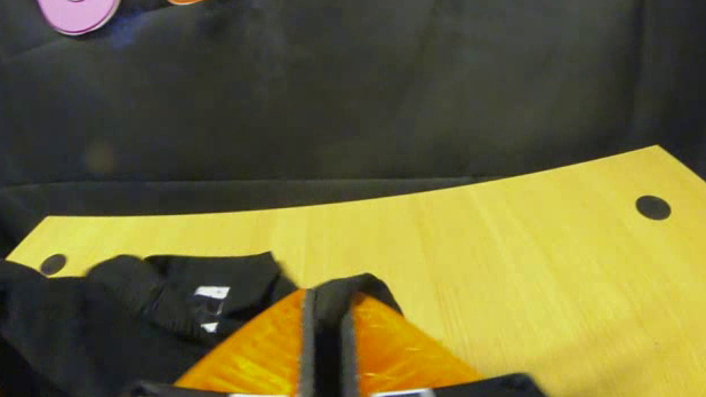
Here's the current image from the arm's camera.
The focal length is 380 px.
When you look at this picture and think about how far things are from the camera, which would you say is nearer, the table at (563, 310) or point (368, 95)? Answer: table at (563, 310)
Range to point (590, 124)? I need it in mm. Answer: 527
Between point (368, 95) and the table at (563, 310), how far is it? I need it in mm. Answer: 422
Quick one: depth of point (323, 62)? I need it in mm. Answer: 516
